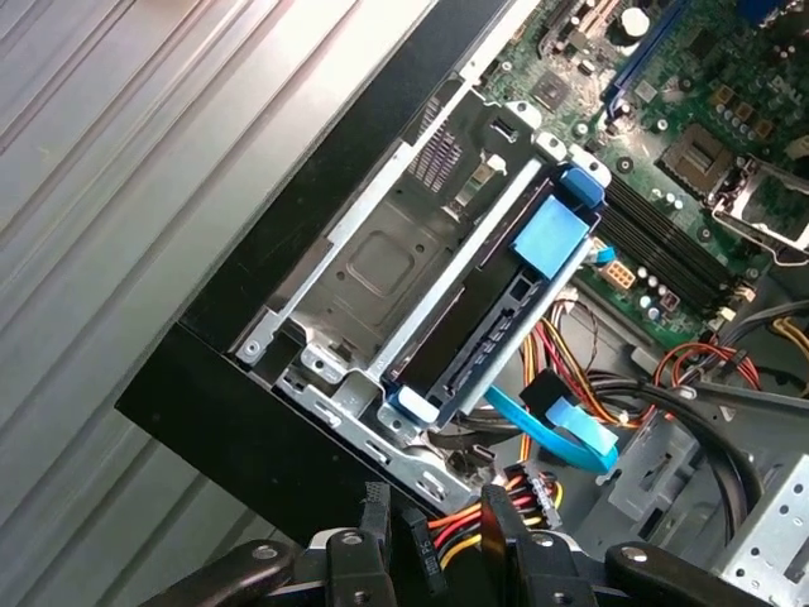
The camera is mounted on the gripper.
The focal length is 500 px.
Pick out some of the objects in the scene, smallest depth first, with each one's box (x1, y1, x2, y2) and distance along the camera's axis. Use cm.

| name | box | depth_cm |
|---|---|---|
| black cable connector | [520, 369, 578, 419] | 15.6 |
| black cable connector | [504, 462, 563, 530] | 17.7 |
| black cable bundle | [593, 378, 763, 540] | 24.1 |
| black cable connector | [717, 349, 748, 381] | 30.4 |
| black cable bundle | [683, 300, 809, 383] | 33.6 |
| green motherboard | [482, 0, 809, 348] | 34.8 |

